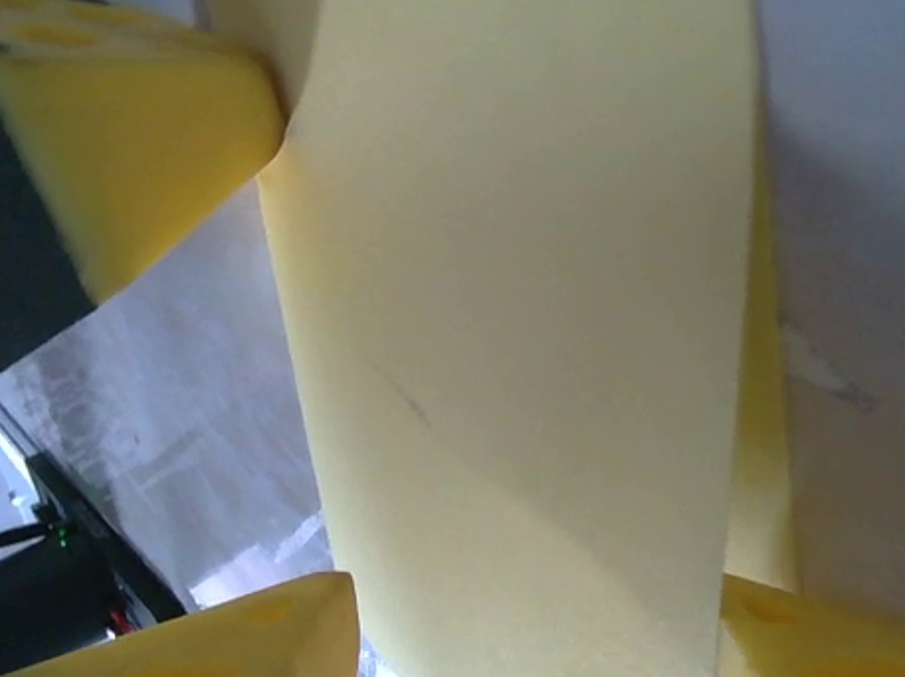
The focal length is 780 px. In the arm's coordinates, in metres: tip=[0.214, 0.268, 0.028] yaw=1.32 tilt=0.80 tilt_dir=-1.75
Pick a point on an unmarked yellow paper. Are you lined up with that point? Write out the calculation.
Unmarked yellow paper: at (503, 16)
Spot straight below the gripper: (616, 534)
Offset right in the image ≈ -0.021 m
Offset up in the image ≈ 0.064 m
Image right, in the arm's axes = (cos(yaw), sin(yaw)) = (cos(1.32), sin(1.32)) = (0.248, 0.969)
Image up, in the arm's axes = (-sin(yaw), cos(yaw)) = (-0.969, 0.248)
Move = offset right · image right + offset up · image up = -0.021 · (0.248, 0.969) + 0.064 · (-0.969, 0.248) = (-0.067, -0.004) m
Goal = tip + move = (0.214, 0.268) + (-0.067, -0.004) = (0.147, 0.264) m
Distance to move = √((-0.067)² + (-0.004)²) = 0.067 m
Lined up (within 0.02 m)? 0.067 ≥ 0.02, so no
